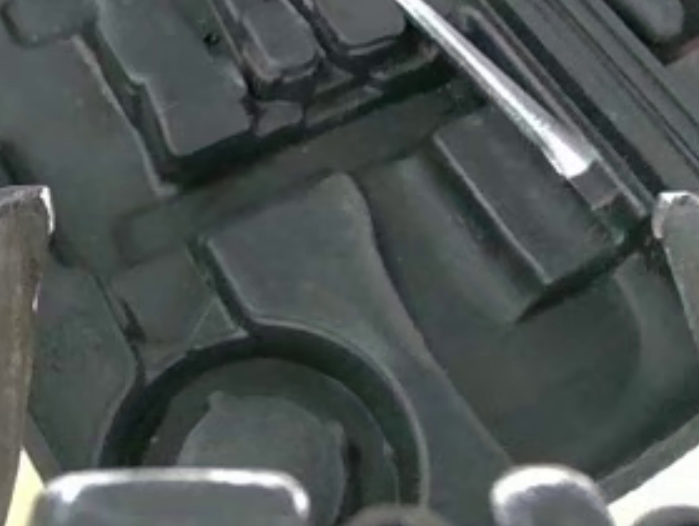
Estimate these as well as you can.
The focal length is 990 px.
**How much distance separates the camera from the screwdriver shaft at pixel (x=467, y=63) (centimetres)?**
The distance from the camera to the screwdriver shaft at pixel (x=467, y=63) is 22.8 centimetres.

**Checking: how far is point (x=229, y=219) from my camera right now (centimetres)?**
The camera is separated from point (x=229, y=219) by 20.9 centimetres.

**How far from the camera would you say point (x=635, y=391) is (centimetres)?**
Point (x=635, y=391) is at a depth of 20.4 centimetres.

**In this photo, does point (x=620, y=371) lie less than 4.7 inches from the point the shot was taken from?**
no

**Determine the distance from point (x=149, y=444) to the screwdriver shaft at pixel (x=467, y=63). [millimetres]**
Between point (x=149, y=444) and the screwdriver shaft at pixel (x=467, y=63), the distance is 110 millimetres.

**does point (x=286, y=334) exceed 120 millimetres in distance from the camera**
yes

